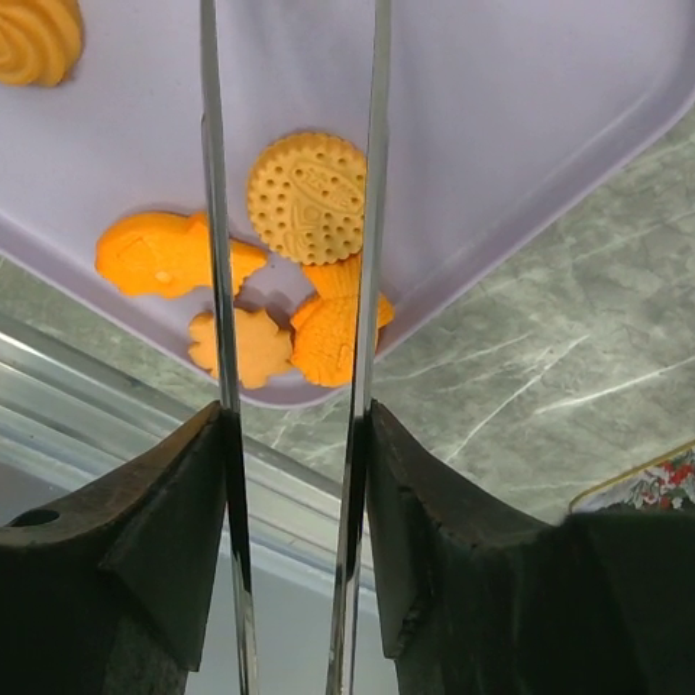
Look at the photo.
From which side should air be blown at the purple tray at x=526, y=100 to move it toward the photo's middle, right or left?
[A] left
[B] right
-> [B]
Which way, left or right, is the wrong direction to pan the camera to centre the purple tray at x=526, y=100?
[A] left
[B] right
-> [A]
